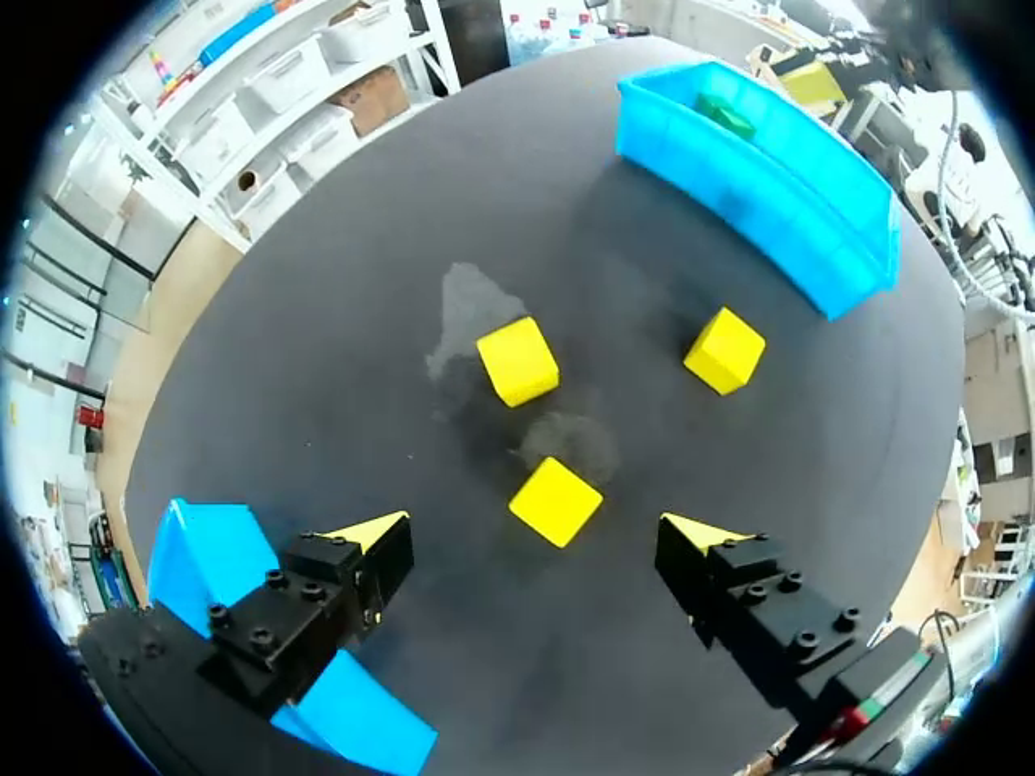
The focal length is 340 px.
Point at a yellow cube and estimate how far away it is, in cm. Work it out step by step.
Position in the image: (555, 501)
Opposite edges: (527, 480), (583, 524)
Span in pixels = sqrt((583 - 527)^2 + (524 - 480)^2) = 71 px
Physical span: about 3.1 cm
Distance = focal length * physical span / span in pixels = 340 * 3.1 / 71 = 14.8 cm
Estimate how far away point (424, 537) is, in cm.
17.0
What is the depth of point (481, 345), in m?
0.160
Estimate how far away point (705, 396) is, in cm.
17.7
